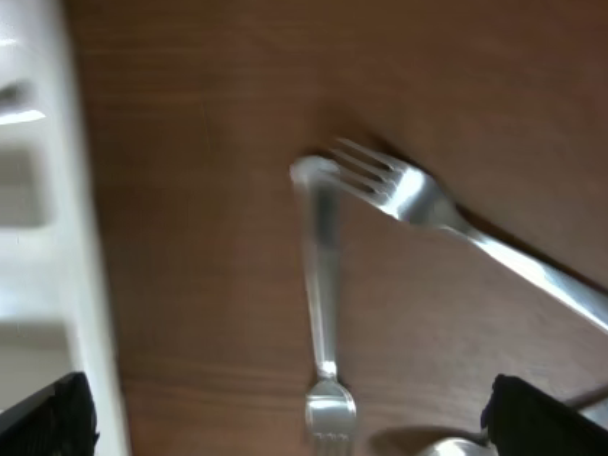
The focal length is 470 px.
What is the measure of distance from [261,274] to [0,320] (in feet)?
0.560

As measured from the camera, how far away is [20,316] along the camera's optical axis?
0.281 meters

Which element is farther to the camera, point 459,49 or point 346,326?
point 346,326

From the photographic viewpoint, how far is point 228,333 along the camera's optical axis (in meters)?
0.268

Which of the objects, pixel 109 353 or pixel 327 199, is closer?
pixel 327 199

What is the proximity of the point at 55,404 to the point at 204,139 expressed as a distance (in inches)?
7.00

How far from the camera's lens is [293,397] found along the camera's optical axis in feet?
0.899

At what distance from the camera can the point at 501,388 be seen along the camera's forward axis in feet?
0.298

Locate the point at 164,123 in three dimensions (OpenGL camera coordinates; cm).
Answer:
(-7.2, 5.4, -24.0)

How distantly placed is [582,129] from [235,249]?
0.178 meters

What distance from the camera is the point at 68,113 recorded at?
244 mm

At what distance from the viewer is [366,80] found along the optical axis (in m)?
0.222

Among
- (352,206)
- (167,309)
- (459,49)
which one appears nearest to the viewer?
(459,49)

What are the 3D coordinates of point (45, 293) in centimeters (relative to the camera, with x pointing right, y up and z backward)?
(-15.5, -3.9, -27.5)

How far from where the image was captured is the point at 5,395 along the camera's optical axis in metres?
0.300

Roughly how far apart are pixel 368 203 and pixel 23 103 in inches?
7.47

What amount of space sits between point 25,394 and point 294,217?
21.6 centimetres

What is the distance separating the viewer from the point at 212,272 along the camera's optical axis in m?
0.259

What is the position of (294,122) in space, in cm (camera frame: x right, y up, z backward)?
(-0.5, 5.2, -23.2)

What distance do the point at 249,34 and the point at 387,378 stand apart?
7.68 inches

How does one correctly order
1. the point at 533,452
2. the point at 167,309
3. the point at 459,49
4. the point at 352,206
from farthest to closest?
the point at 167,309
the point at 352,206
the point at 459,49
the point at 533,452

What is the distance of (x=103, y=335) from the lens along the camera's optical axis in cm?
27.9
